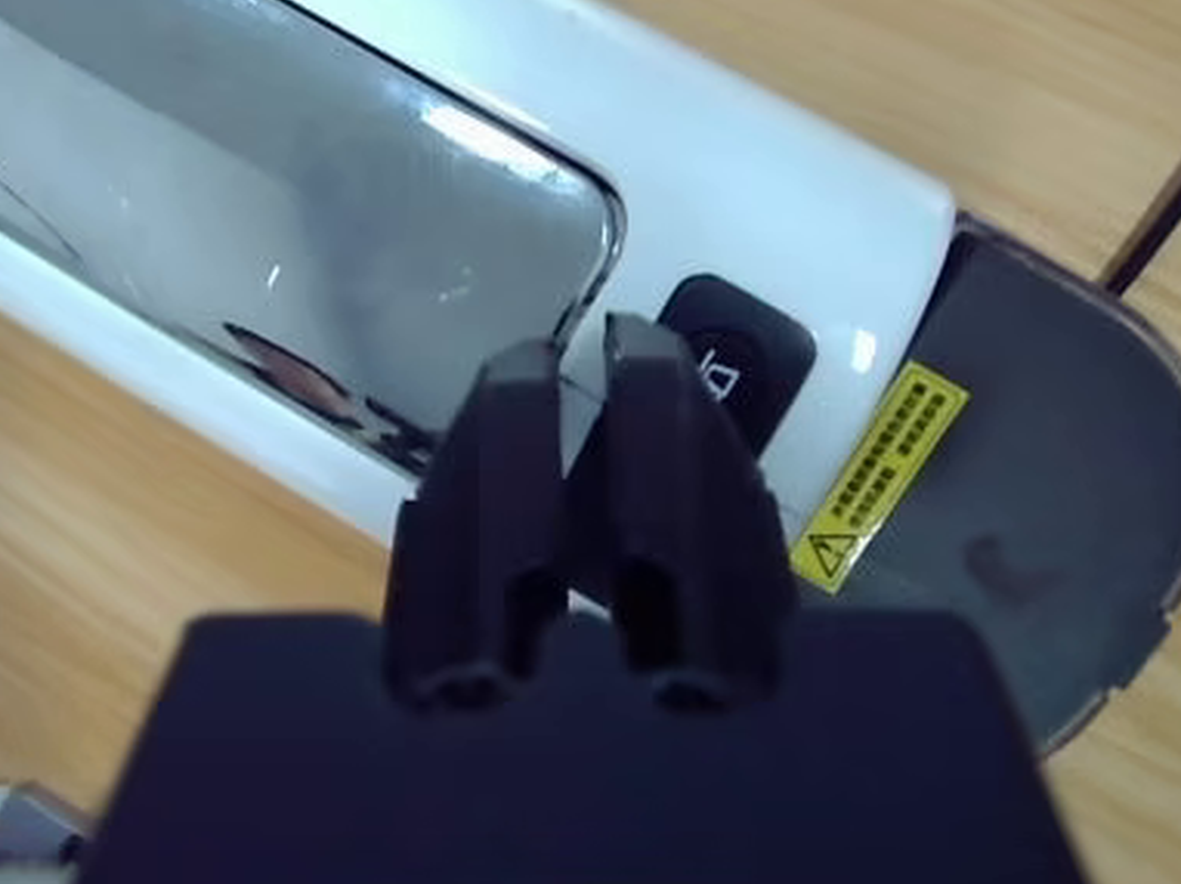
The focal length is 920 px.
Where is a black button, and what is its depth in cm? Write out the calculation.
Location: (737, 357)
Opposite edges: (696, 275), (788, 403)
Size in the image = √((788 - 696)² + (403 - 275)²) = 158 px
Physical size ≈ 2.0 cm
Depth = focal length × physical size / size in the image = 920 × 2.0 / 158 = 11.6 cm
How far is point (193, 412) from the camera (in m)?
0.146
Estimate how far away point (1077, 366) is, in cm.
16.1
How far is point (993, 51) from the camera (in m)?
0.308
